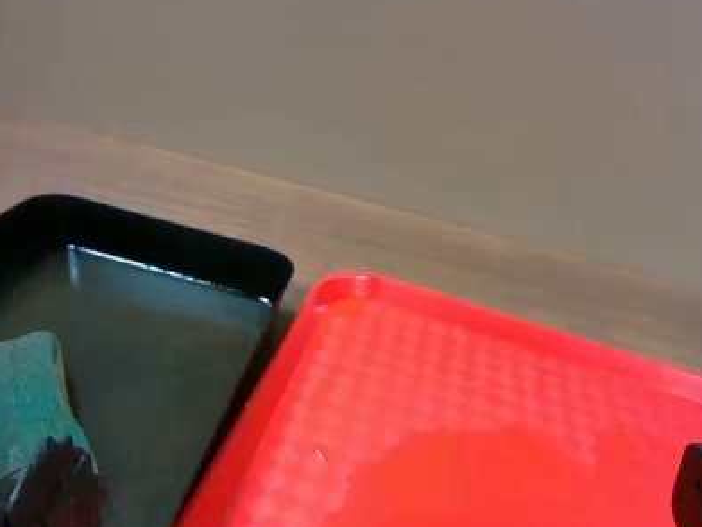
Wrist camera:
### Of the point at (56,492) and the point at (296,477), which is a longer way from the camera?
the point at (296,477)

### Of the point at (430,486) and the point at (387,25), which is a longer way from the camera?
the point at (387,25)

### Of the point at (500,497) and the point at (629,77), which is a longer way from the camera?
the point at (629,77)

